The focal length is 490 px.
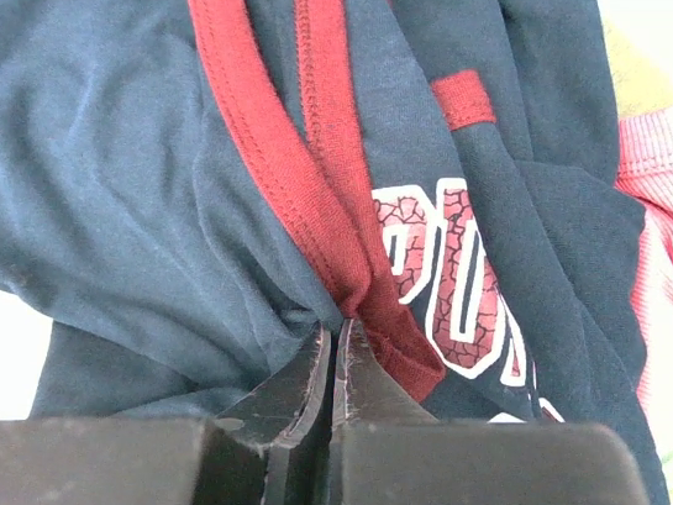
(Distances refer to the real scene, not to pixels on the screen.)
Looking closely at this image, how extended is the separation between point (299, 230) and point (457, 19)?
8.4 centimetres

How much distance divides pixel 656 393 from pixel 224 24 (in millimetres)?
187

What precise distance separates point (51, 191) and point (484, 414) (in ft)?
0.505

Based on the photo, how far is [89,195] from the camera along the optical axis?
16.0 centimetres

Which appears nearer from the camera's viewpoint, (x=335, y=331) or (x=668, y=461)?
(x=335, y=331)

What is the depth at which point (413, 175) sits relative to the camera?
0.440 feet

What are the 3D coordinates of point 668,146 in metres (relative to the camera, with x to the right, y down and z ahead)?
(0.109, -0.035, 0.155)

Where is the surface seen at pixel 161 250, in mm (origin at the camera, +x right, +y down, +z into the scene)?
(-55, -1, 157)

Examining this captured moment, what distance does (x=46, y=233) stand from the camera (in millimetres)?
161

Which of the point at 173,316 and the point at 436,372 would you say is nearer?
the point at 436,372

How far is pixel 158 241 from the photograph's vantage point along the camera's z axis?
0.155 meters

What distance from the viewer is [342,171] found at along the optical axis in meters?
0.134

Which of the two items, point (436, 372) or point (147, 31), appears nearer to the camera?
point (436, 372)

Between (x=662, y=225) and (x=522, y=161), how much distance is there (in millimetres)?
57

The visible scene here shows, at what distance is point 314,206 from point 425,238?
1.25 inches

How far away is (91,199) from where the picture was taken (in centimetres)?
16.0

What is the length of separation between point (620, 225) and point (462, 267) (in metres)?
0.060

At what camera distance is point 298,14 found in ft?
0.455

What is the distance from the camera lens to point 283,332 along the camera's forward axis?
14.3 cm

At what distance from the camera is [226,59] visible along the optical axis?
5.53 inches

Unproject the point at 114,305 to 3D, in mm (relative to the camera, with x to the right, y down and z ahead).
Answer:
(-73, 18, 163)
